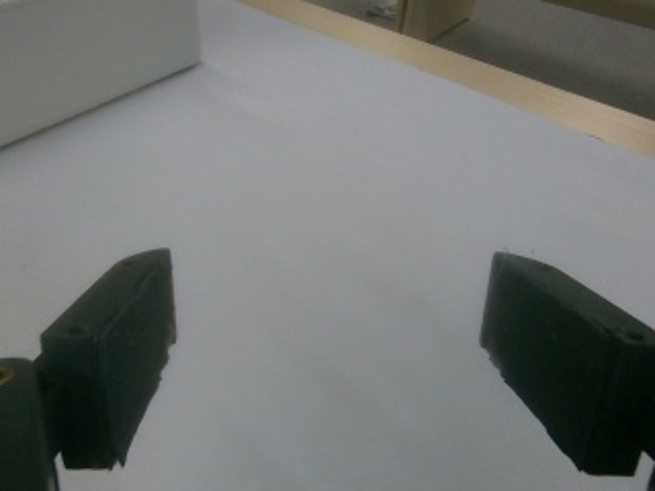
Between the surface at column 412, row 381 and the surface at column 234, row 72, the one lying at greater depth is the surface at column 234, row 72.
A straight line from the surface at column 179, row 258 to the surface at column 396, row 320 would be 0.128 m long.
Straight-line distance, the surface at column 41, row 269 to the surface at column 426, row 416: 0.223 m.
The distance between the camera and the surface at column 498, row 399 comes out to 0.210 m.
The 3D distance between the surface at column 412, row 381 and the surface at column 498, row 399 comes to 0.039 m.
